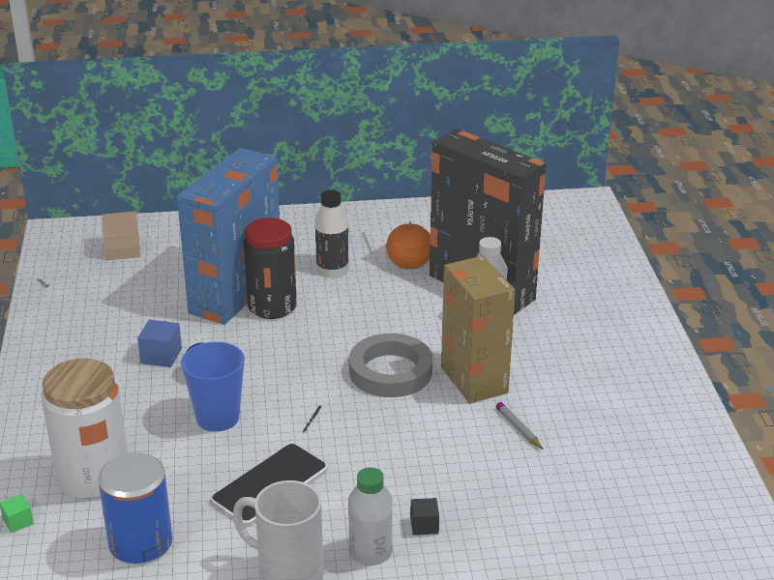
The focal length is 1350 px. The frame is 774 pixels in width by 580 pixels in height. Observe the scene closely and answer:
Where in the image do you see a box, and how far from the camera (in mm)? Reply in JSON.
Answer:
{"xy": [477, 329], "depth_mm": 1725}

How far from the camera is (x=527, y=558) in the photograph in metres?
1.55

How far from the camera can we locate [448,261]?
2.00m

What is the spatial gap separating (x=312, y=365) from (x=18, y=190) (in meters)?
1.90

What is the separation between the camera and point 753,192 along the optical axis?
351.9cm

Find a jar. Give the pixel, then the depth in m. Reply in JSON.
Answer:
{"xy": [270, 268], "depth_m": 1.898}

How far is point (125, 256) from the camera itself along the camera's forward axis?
6.843 feet

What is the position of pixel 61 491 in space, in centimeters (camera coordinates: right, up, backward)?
(-39.7, -24.6, -164.6)

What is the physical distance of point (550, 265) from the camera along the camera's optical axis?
6.807 ft

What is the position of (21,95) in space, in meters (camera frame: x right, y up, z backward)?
(-0.579, 0.309, -2.139)

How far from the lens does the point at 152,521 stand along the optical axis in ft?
4.97

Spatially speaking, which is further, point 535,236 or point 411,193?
point 411,193

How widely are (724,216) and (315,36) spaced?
5.157 ft

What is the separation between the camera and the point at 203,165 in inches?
88.40

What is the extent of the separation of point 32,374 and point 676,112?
2.53 metres

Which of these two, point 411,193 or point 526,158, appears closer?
point 526,158

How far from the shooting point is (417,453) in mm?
1706

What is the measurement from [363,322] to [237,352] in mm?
267

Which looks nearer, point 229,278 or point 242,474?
point 242,474
